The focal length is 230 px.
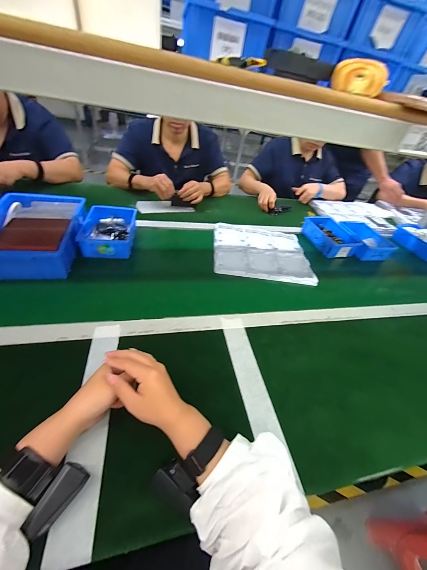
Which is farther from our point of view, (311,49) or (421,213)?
(421,213)

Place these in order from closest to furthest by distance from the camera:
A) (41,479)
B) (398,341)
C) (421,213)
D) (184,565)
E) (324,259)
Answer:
(41,479) → (184,565) → (398,341) → (324,259) → (421,213)

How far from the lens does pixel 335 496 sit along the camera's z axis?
973 millimetres

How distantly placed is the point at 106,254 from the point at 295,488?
631 millimetres

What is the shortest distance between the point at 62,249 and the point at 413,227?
1.366 meters

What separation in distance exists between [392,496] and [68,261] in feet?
4.993

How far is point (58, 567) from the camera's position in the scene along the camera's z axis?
257mm

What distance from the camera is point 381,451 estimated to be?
392mm

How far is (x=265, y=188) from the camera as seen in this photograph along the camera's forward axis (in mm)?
1048

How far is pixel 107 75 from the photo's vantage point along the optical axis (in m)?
0.686

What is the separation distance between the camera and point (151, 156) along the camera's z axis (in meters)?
1.061

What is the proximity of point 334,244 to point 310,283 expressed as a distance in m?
0.220

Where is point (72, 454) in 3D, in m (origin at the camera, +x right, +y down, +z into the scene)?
(-0.199, 0.239, 0.326)

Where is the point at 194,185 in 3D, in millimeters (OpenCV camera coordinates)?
(-75, -393, 913)

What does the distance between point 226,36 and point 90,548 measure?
0.711 meters

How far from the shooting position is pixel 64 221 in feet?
2.092

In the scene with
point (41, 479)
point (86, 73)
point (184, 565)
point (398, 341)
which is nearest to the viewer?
point (41, 479)

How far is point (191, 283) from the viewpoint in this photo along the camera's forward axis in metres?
0.661

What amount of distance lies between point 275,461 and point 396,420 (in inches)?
10.80

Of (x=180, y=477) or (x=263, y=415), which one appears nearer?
(x=180, y=477)

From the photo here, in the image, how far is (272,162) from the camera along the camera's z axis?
3.885 feet

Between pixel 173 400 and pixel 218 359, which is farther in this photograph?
pixel 218 359

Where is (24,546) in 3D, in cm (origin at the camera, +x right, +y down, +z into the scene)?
(-19.8, 27.5, 24.2)
